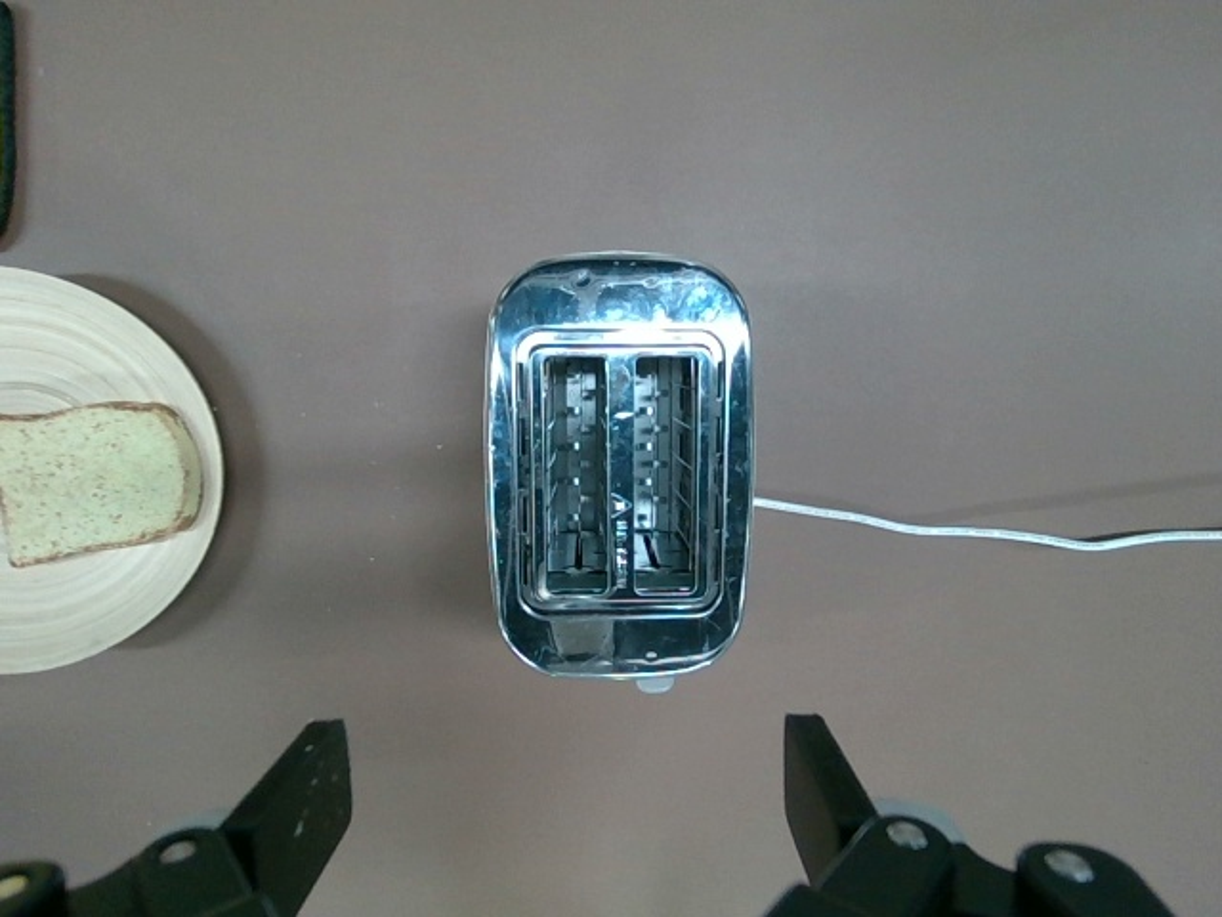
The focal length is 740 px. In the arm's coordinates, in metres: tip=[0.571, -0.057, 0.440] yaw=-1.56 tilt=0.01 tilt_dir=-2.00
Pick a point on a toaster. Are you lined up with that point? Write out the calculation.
Toaster: at (623, 470)
Where the gripper would land: (588, 485)
Gap right in the image ≈ 0.021 m
Gap up in the image ≈ 0.022 m
Image right, in the arm's axes = (cos(yaw), sin(yaw)) = (cos(-1.56), sin(-1.56)) = (0.011, -1.000)
Image up, in the arm's axes = (-sin(yaw), cos(yaw)) = (1.000, 0.011)
Move = gap right × image right + gap up × image up = 0.021 × (0.011, -1.000) + 0.022 × (1.000, 0.011) = (0.022, -0.021) m
Target = tip + move = (0.571, -0.057) + (0.022, -0.021) = (0.593, -0.078) m
Distance to move = √(0.022² + (-0.021)²) = 0.030 m
Lined up (within 0.02 m)? 0.030 ≥ 0.02, so no
